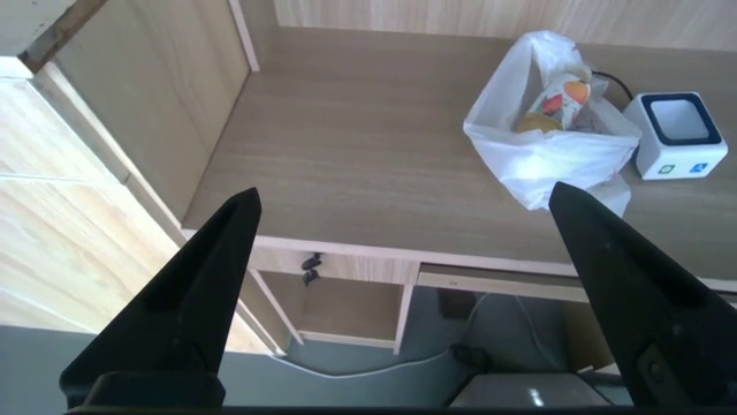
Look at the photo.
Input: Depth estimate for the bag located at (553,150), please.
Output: Roughly 405 mm from the viewpoint.
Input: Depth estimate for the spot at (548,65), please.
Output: Roughly 600 mm from the viewpoint.
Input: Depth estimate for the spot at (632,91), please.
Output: Roughly 640 mm from the viewpoint.
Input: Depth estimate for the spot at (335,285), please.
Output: Roughly 1072 mm from the viewpoint.
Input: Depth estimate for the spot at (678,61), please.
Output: Roughly 682 mm from the viewpoint.
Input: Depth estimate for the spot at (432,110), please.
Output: Roughly 610 mm from the viewpoint.
